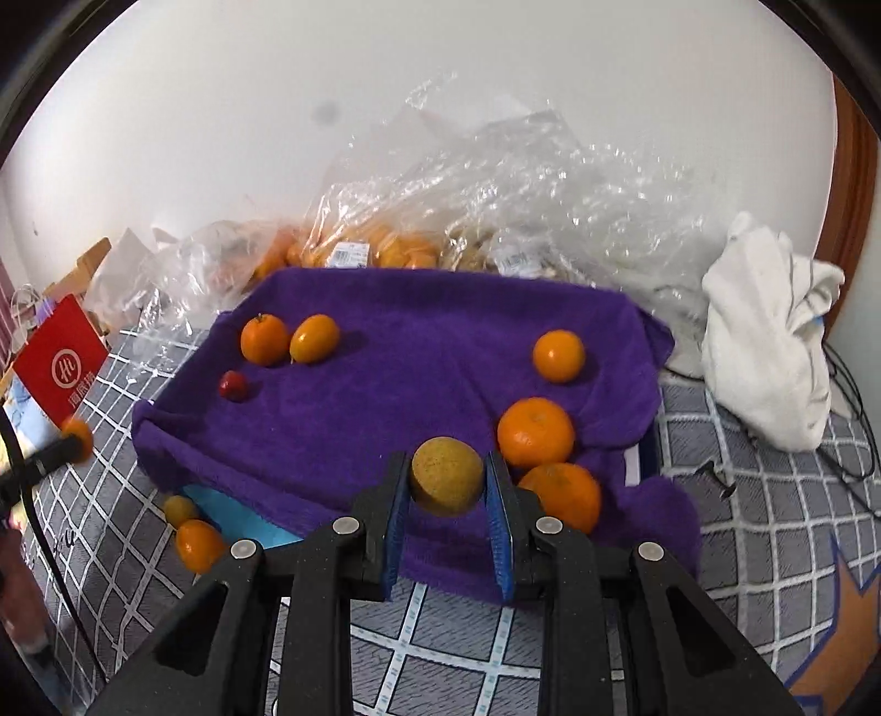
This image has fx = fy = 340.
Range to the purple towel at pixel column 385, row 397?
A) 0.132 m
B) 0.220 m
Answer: B)
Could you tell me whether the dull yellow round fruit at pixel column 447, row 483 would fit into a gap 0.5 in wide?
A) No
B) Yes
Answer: A)
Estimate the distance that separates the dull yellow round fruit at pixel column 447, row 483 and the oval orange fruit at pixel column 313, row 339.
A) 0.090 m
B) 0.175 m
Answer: B)
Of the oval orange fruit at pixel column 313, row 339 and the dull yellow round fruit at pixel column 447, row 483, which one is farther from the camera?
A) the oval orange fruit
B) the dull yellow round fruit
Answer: A)
